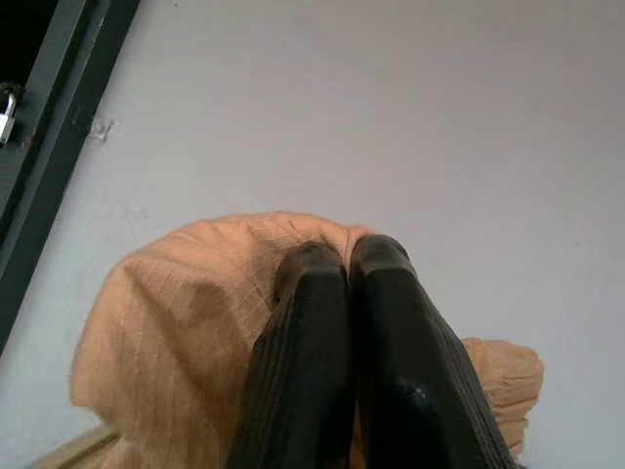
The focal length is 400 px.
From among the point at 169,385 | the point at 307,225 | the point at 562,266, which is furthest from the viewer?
the point at 562,266

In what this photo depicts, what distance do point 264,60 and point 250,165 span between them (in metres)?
0.150

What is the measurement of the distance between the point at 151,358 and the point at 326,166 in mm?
460

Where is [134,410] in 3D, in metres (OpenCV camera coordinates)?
(-0.034, 0.034, 0.074)

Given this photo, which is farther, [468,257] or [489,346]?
[468,257]

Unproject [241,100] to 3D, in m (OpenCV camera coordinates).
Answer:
(-0.098, -0.179, 0.551)

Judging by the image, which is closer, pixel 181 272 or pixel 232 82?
pixel 181 272

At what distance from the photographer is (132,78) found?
0.579 m

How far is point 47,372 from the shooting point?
0.556m

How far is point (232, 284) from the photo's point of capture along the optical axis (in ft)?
0.301

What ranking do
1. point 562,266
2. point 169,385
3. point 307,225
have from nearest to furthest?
point 169,385 → point 307,225 → point 562,266

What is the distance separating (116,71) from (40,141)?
0.148m

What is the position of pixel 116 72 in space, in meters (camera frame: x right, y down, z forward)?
(-0.291, -0.232, 0.587)

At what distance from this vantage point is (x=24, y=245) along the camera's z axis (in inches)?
22.89

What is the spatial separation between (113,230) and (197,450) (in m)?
0.557

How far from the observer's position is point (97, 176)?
1.888ft

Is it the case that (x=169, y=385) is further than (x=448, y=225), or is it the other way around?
(x=448, y=225)

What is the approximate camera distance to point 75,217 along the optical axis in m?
0.576

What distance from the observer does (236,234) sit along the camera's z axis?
0.323 ft

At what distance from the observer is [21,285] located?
1.933ft

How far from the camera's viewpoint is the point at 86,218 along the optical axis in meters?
0.572

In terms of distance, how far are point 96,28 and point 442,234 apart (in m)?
0.565

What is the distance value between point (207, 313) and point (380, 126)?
18.50 inches
